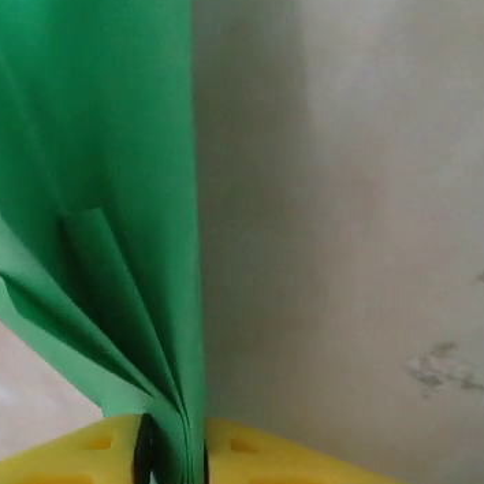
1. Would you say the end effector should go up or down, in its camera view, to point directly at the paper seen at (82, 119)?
Nudge it up.
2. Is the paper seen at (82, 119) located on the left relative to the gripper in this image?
Yes
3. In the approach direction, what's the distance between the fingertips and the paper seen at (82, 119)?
About 0.025 m, forward only.
